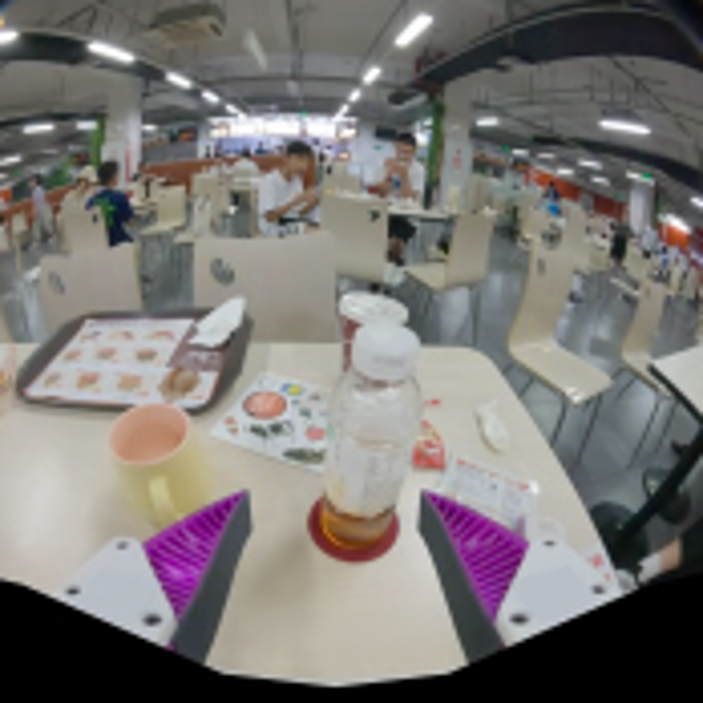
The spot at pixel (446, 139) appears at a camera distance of 574 centimetres.
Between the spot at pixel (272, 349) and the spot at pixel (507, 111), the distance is 800 centimetres.
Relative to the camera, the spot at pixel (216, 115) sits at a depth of 602 centimetres.
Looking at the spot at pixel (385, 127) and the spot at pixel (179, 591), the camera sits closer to the spot at pixel (179, 591).
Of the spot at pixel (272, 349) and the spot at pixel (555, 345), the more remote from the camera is the spot at pixel (555, 345).
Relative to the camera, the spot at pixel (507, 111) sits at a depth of 561 centimetres.
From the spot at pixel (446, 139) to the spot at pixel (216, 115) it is 489 centimetres.
